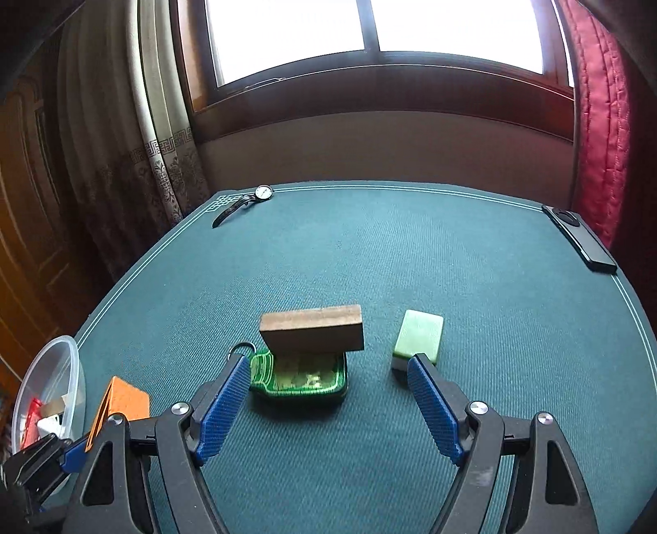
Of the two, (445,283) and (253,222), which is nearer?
(445,283)

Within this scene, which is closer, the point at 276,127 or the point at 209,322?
the point at 209,322

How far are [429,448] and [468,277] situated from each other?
6.23 inches

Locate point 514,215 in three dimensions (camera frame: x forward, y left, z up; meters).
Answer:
(0.288, -0.272, 0.108)

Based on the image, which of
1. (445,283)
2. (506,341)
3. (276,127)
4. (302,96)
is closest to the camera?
(506,341)

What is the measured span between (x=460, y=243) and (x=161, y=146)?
81.4 centimetres

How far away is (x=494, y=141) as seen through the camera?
0.401m

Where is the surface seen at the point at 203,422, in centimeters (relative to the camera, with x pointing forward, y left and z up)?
(6.5, 4.0, -4.3)

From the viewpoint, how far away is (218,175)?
0.698m

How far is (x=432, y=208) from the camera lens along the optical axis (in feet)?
1.028

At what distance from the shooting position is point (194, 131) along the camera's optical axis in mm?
611

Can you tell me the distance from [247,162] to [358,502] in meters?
0.770

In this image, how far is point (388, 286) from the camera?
218mm

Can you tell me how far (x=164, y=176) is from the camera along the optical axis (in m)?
0.589

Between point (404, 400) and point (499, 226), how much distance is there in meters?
0.263

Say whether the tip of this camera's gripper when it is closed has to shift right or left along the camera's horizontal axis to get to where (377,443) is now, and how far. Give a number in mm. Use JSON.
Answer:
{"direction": "right", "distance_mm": 26}

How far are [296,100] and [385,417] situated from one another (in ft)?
2.143

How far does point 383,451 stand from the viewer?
12.2cm

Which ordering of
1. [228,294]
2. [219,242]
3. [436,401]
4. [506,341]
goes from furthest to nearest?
[219,242], [228,294], [506,341], [436,401]

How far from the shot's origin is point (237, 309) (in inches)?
8.82

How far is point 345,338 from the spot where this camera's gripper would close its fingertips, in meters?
0.018

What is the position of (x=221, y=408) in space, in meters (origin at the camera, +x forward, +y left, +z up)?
(0.078, 0.039, -0.044)

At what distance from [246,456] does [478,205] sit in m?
0.401

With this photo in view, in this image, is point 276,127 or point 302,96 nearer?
point 302,96

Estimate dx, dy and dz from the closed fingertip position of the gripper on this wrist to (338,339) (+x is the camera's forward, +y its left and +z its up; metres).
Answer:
(0.015, -0.003, 0.007)

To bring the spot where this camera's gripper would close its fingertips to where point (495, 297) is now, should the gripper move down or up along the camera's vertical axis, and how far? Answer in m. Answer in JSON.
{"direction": "up", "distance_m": 0.029}

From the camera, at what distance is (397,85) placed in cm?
40.2
